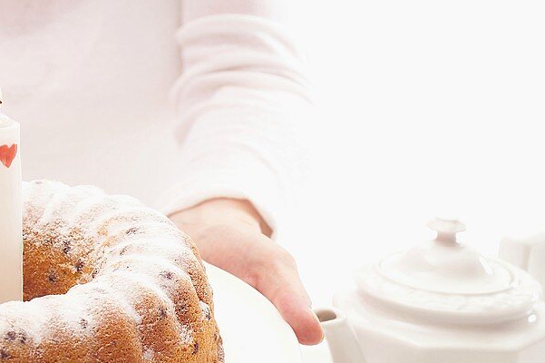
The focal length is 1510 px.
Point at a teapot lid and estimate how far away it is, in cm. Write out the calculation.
Pixel: (449, 281)
Opposite edges: (359, 271), (540, 291)
Size in pixels = sqrt((540 - 359)^2 + (291 - 271)^2) = 182 px
Physical size ≈ 10.7 cm
Distance = focal length * physical size / size in pixels = 1510 * 10.7 / 182 = 88.8 cm
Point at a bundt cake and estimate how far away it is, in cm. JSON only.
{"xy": [6, 355], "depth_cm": 74.3}
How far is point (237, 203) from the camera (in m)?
1.071
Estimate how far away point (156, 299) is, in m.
0.780
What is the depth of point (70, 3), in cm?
120.3
